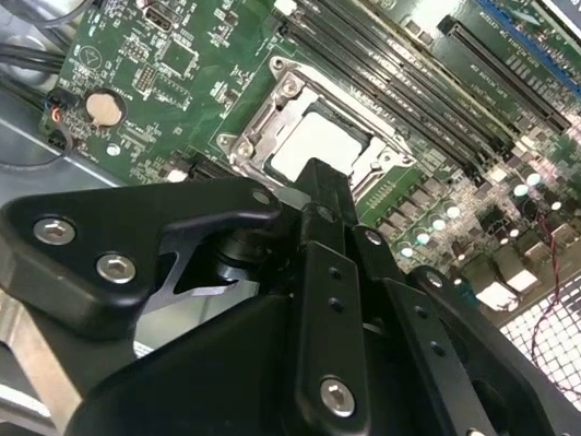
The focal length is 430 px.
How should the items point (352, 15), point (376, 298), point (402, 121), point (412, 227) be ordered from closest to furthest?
1. point (376, 298)
2. point (352, 15)
3. point (402, 121)
4. point (412, 227)

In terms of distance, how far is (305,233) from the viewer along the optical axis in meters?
0.111

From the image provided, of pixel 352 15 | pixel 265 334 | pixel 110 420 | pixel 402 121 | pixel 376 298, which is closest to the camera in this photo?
pixel 110 420

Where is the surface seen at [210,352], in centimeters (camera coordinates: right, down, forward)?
(-1.3, 2.1, 7.0)

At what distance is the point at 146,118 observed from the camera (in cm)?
25.5

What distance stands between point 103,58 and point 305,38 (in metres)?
0.112

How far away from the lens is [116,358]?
6.9 cm

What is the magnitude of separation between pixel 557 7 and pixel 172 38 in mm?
178

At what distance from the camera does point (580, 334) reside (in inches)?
9.42

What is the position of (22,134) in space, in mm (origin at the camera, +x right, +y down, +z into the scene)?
(-160, -50, 255)

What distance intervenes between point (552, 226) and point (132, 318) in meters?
0.276

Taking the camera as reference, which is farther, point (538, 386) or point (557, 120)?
point (557, 120)

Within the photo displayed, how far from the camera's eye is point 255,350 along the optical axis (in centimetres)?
7.4

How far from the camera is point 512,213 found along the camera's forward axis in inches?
10.91

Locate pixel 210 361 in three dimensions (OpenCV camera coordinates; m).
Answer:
(-0.013, 0.022, 0.068)

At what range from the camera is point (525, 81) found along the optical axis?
0.755 ft

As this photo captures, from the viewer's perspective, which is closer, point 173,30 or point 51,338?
point 51,338

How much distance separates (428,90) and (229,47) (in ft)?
0.362

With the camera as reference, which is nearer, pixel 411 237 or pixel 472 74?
pixel 472 74

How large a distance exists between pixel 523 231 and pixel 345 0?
0.187 meters

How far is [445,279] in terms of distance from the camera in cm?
12.1

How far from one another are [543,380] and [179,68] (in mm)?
220

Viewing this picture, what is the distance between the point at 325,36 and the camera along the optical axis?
0.220 meters
